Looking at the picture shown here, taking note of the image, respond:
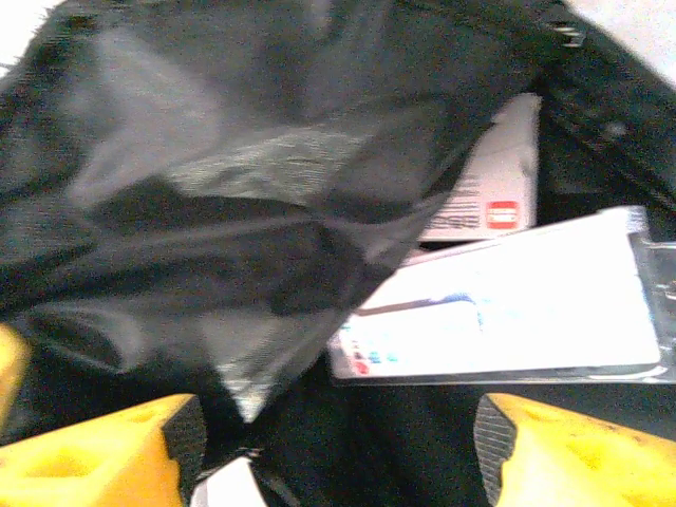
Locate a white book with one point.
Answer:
(507, 306)

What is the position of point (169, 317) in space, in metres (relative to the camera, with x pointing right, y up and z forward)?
(-0.063, -0.022, 0.155)

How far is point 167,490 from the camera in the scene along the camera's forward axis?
7.6cm

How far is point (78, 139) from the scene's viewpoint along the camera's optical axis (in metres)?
0.13

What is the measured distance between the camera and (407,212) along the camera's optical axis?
6.25 inches

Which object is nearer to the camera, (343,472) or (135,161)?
(135,161)

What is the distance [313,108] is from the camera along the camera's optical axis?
0.13m

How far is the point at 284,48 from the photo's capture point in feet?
0.40

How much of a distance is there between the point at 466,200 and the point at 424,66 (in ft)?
0.38

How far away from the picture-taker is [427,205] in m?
0.16

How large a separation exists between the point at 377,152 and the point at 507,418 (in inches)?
3.49

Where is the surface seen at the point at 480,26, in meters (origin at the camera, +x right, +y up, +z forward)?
(0.046, 0.076, 0.135)

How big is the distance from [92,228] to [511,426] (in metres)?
0.13

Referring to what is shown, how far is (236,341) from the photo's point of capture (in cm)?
16.6

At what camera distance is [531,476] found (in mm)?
68

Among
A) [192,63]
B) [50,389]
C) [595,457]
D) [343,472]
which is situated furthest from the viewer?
[343,472]

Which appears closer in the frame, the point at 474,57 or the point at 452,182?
the point at 474,57

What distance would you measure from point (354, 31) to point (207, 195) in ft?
0.22
